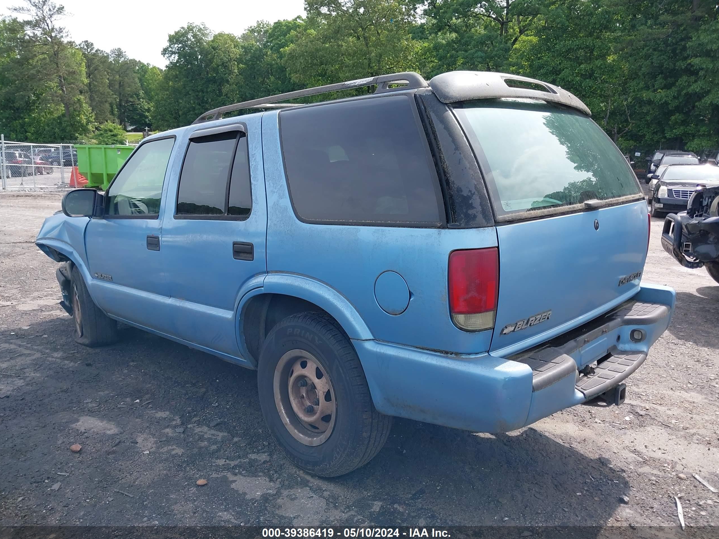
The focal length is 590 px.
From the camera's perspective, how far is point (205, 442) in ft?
11.9

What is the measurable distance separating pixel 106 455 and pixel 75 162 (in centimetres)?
3281

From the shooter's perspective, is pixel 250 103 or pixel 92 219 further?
pixel 92 219

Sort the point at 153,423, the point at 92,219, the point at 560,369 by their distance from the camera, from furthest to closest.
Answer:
the point at 92,219, the point at 153,423, the point at 560,369

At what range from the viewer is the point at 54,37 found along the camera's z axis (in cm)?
5987

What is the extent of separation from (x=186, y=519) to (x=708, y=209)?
264 inches

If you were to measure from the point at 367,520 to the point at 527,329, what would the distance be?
3.91 ft

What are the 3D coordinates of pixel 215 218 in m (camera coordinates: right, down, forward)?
(-0.90, -0.32, 3.70)

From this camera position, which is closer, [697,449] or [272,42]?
[697,449]

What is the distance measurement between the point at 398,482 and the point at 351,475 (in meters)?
0.26

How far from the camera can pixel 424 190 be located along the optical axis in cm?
270

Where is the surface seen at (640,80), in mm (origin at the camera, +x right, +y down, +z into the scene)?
(15806, -10633, 33163)

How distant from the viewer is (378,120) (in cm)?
295

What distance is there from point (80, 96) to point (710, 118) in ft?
198

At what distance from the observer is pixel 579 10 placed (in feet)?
103

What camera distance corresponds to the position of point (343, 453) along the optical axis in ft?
9.91

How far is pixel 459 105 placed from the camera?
2814mm

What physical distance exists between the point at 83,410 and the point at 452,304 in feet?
9.69

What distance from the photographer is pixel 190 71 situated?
228 ft

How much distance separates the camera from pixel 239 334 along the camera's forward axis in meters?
3.62

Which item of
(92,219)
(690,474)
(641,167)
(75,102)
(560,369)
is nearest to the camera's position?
(560,369)

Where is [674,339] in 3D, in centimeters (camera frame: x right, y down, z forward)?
(298, 66, 558)
